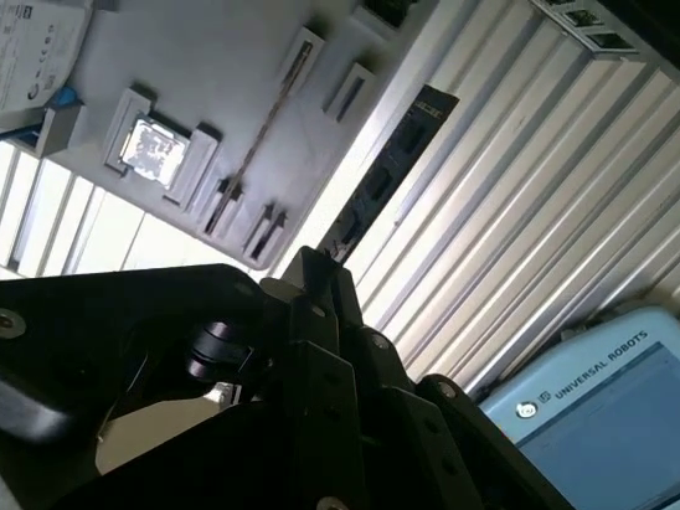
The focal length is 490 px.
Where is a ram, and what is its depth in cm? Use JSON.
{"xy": [396, 163], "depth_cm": 14.2}
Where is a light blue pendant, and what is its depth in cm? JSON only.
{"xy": [613, 411], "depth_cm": 39.3}
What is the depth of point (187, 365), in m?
0.10
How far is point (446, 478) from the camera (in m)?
0.08
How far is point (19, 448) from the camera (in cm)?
6.7
